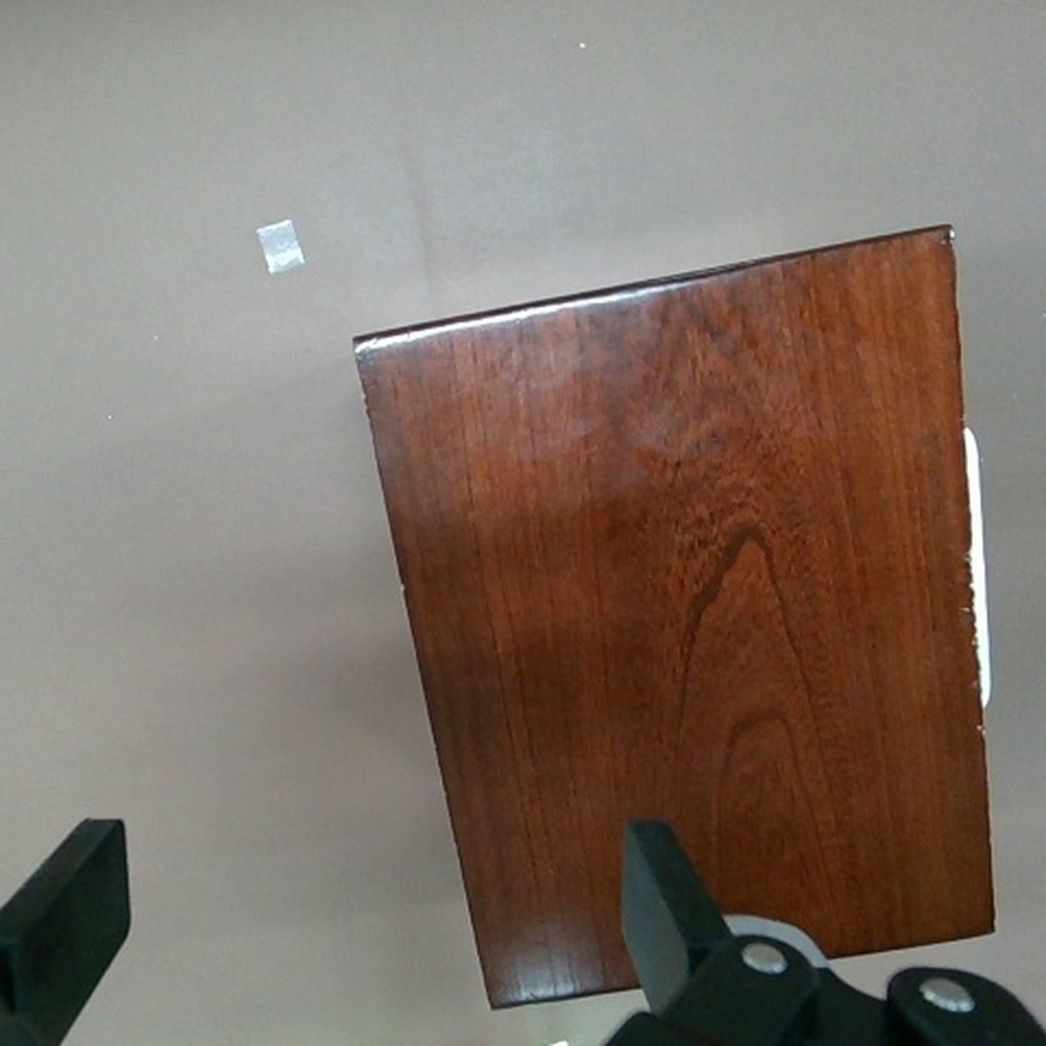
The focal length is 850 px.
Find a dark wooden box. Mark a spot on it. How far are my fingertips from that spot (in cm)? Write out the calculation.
Where the fingertips would meet: pixel (378, 851), depth ≈ 16.4 cm
Dark wooden box: pixel (685, 633), depth ≈ 38.7 cm
Forward = object depth - fingertip depth = 38.7 - 16.4 = 22.3 cm
Right of the fingertips ≈ 12.7 cm
Down from the fingertips ≈ -1.6 cm
Straight-line distance = √(forward² + right² + down²) = √(22.3² + 12.7² + (-1.6)²) = 25.7 cm
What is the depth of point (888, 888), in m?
0.412
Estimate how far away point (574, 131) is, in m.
0.543
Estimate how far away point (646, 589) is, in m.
0.383
